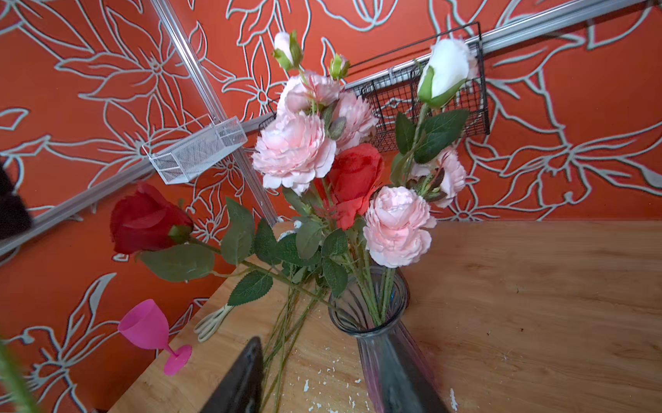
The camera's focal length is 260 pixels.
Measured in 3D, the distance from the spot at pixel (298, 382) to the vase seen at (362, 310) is 0.26 m.
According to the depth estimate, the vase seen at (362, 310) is 0.36 m from the camera.
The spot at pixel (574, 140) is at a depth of 0.53 m.
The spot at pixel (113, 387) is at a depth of 0.68 m.
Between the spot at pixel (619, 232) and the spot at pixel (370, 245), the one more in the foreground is the spot at pixel (370, 245).
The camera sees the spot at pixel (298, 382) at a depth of 0.51 m.
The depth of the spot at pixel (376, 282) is 0.36 m.
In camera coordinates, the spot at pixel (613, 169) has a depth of 0.52 m.
